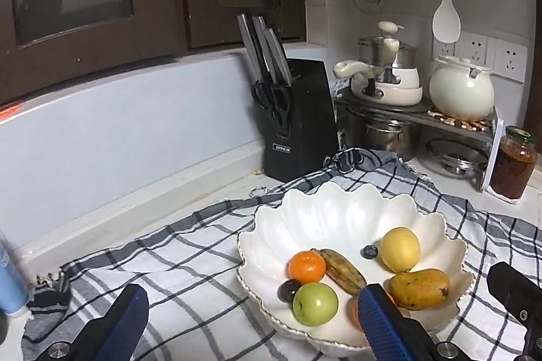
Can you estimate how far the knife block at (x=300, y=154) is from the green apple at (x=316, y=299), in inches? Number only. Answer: 13.0
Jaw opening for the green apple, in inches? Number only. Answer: 1.9
